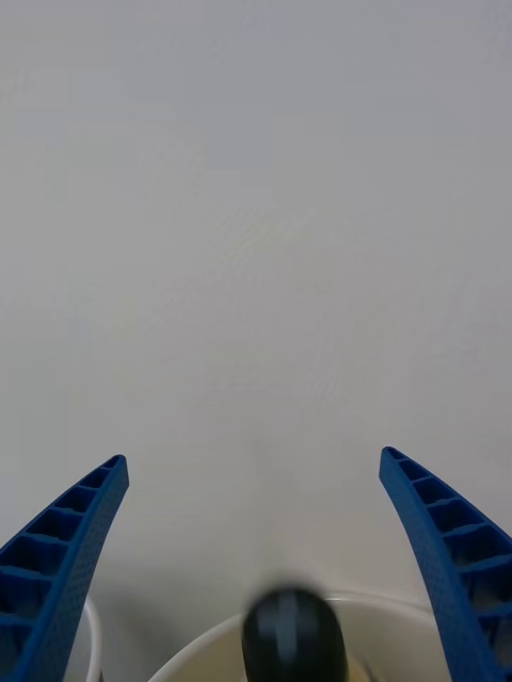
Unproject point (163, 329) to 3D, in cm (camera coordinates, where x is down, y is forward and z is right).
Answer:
(-0.8, 27.6, -6.0)

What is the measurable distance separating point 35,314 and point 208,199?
14.6 cm

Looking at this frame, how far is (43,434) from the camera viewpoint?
1.013 feet

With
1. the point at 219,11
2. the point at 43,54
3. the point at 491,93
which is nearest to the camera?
the point at 491,93

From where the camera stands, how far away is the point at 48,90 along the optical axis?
0.279 meters

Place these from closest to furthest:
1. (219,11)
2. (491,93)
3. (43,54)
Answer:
(491,93), (219,11), (43,54)

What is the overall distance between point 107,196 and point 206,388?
14.5cm

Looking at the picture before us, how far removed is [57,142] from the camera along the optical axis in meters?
0.280

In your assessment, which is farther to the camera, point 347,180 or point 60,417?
point 60,417

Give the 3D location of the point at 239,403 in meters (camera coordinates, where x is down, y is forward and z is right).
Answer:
(0.039, 0.270, -0.010)

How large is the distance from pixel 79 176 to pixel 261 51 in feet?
0.466

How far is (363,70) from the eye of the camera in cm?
23.9

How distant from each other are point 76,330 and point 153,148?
0.432 feet

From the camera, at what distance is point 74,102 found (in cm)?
27.6

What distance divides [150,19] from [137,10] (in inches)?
0.46

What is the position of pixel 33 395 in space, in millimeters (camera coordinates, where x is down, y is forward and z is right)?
(40, 305, -162)

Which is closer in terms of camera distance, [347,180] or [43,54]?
[347,180]

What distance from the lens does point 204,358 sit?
272 mm

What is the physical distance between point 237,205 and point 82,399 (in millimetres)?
169

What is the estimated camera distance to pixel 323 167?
24.8cm

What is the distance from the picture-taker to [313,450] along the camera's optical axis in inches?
10.32

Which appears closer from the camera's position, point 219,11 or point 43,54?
point 219,11

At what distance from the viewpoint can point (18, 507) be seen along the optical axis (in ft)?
1.056
